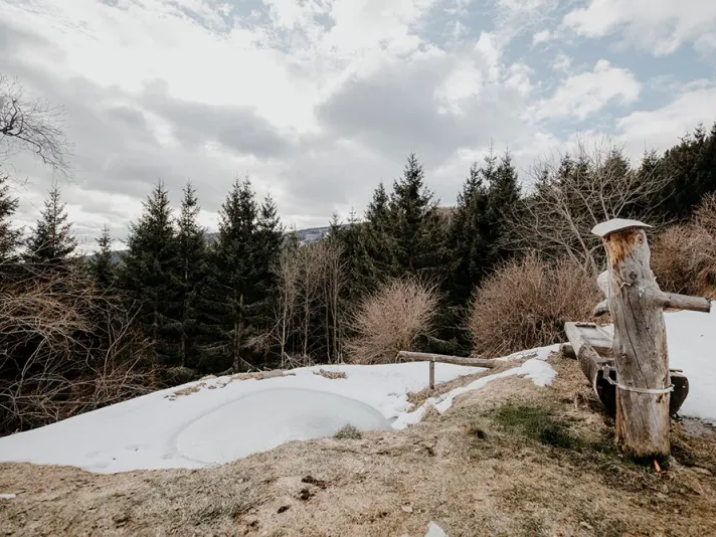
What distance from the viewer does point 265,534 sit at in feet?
7.48

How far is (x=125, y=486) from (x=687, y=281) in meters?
17.2

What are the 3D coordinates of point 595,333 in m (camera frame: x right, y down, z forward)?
(3.56, 0.97, 4.96)

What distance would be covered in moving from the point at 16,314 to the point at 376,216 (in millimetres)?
17173

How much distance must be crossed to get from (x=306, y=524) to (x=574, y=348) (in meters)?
3.72

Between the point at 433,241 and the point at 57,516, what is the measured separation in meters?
16.7

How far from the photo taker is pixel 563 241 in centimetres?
1521

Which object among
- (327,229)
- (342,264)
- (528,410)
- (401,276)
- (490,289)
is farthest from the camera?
(327,229)

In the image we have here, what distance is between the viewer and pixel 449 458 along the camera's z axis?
323cm

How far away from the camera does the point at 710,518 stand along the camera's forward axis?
6.97 feet

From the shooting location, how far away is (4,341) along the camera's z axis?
8.62m

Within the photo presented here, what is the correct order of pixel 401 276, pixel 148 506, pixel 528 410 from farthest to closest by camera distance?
pixel 401 276
pixel 528 410
pixel 148 506

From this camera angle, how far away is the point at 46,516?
9.08 feet

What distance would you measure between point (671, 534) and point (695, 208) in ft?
68.9

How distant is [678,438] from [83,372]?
47.9 ft

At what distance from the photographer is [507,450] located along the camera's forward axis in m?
3.25

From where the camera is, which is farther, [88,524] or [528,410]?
[528,410]

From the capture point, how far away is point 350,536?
87.2 inches

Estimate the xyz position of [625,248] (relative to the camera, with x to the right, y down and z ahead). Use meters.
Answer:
(2.19, -0.16, 2.70)

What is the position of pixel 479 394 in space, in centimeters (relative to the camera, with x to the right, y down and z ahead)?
(193, 199, 533)

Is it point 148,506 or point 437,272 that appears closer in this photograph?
point 148,506

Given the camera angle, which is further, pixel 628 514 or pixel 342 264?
pixel 342 264

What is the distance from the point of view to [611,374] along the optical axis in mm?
3151
